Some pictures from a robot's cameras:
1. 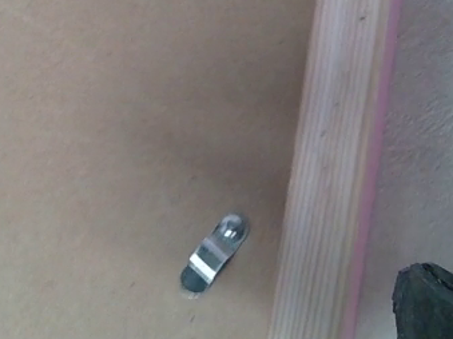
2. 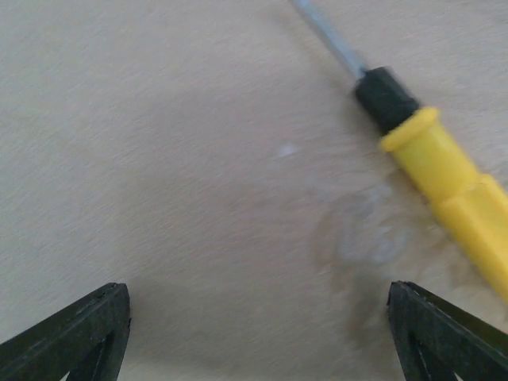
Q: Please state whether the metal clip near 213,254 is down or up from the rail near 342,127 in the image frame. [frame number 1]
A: down
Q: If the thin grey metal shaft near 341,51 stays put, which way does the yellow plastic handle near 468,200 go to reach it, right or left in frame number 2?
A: left
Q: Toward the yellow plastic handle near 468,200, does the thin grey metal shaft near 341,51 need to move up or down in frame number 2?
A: down
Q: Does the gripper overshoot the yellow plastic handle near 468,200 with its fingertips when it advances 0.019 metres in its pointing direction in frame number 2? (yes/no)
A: yes
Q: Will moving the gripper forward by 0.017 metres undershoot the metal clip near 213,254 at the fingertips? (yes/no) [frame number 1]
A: yes
